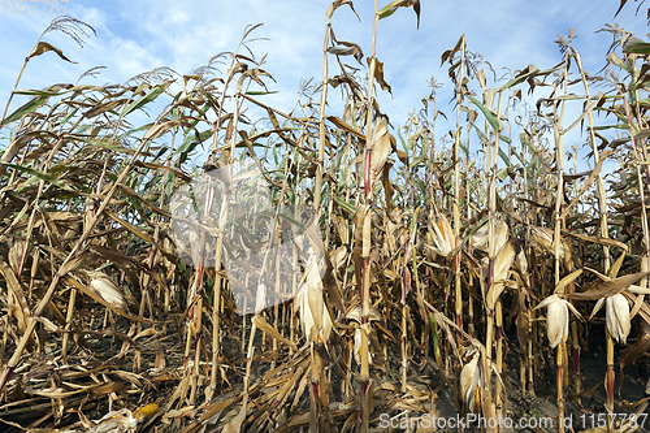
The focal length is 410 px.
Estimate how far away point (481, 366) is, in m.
1.571
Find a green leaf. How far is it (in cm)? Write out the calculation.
Pixel: (147, 98)
Edges: (122, 115), (170, 82)
Span in the image = √((170 − 122)² + (115 − 82)²) = 58 px
Actual span ≈ 24.6 cm
Depth = focal length × actual span / span in the image = 410 × 24.6 / 58 = 173.9 cm
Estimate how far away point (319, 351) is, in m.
1.422
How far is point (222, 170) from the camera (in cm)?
174.4
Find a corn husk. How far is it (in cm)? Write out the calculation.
Pixel: (313, 307)
Edges: (310, 260), (317, 342)
Span in the image = √((317 − 310)² + (342 − 260)²) = 82 px
Actual span ≈ 27.7 cm
Depth = focal length × actual span / span in the image = 410 × 27.7 / 82 = 138.5 cm
